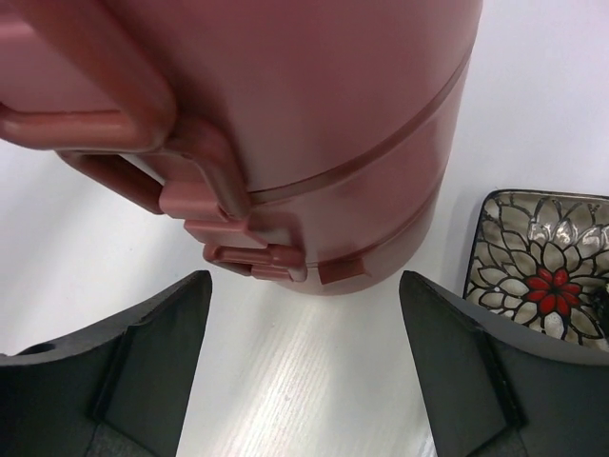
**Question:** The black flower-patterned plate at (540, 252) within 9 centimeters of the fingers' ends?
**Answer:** No.

